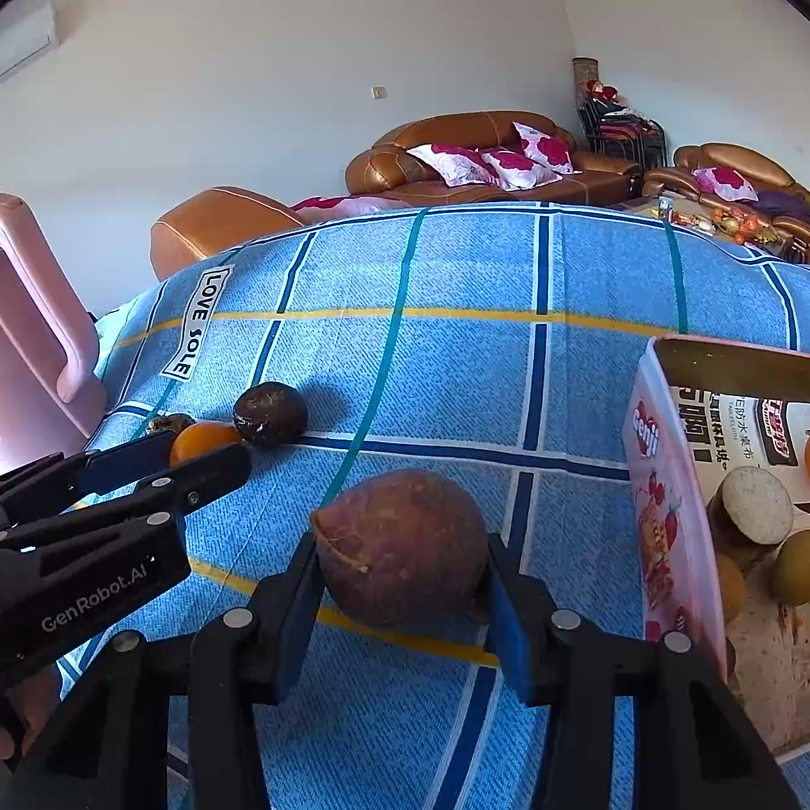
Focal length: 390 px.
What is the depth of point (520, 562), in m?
0.13
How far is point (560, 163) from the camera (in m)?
2.04
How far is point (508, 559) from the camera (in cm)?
9.8
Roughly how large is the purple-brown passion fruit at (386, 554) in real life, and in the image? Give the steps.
Real size ≈ 4.4 cm
Edge pixels: (320, 567), (488, 536)
Apparent size = √((488 − 320)² + (567 − 536)²) = 171 px
